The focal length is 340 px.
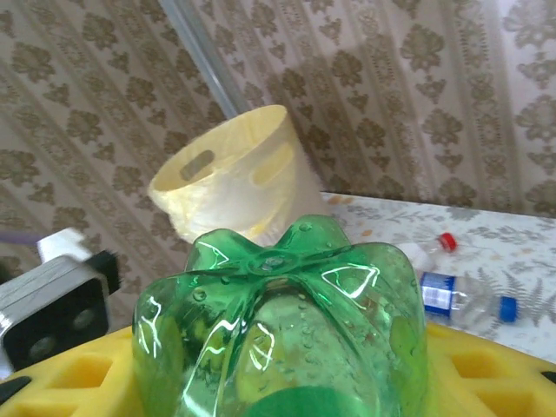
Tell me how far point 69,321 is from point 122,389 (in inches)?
4.08

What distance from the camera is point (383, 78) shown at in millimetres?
574

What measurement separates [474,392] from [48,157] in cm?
76.9

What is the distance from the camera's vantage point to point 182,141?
0.816 meters

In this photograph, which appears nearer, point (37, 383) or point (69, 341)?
point (37, 383)

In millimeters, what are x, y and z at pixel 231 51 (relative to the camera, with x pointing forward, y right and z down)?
(773, -112, -358)

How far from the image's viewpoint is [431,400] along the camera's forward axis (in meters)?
0.067

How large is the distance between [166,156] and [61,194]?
9.08 inches

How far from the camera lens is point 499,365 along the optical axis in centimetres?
6.9

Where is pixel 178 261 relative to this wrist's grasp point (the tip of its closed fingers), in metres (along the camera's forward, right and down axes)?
(0.746, -0.254, 0.095)

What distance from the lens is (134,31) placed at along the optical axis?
722 mm

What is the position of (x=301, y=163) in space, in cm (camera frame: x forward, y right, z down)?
(53.8, 3.4, -7.0)

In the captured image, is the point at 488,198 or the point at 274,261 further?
the point at 488,198

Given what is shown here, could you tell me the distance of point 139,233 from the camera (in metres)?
0.771

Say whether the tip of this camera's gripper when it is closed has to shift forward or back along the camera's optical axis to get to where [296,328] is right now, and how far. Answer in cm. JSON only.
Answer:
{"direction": "back", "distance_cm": 3.4}

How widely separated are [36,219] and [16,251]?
2.63 inches

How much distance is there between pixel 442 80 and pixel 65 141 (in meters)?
0.688

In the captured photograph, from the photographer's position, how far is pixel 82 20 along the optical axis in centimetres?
66.0

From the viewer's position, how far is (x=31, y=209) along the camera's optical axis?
0.635 m

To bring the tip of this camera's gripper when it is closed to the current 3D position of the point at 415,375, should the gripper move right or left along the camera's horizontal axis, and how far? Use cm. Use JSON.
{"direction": "right", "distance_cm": 2.3}

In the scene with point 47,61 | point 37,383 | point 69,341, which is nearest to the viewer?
point 37,383

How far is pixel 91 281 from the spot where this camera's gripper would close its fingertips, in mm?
96

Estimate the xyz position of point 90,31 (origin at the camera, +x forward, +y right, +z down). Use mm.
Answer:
(670, -379, -353)

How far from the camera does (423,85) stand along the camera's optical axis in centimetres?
53.7

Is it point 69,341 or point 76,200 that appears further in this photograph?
point 76,200

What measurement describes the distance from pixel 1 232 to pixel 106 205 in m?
0.182

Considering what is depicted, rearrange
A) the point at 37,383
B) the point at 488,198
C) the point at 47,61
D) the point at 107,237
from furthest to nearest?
1. the point at 107,237
2. the point at 47,61
3. the point at 488,198
4. the point at 37,383
